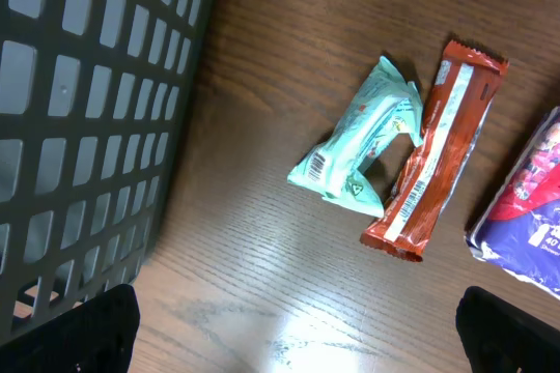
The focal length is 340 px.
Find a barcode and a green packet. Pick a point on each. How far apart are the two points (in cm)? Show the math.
Barcode: at (413, 198), depth ≈ 26.2 cm
Green packet: at (383, 113), depth ≈ 23.9 cm
Difference across the image ≈ 6.8 cm
Depth difference = 26.2 - 23.9 = 2.3 cm
Total distance = √(difference across the image² + depth difference²) = √(6.8² + 2.3²) = 7.2 cm
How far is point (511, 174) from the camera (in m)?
0.240
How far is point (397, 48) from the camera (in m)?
0.275
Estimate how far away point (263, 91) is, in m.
0.296
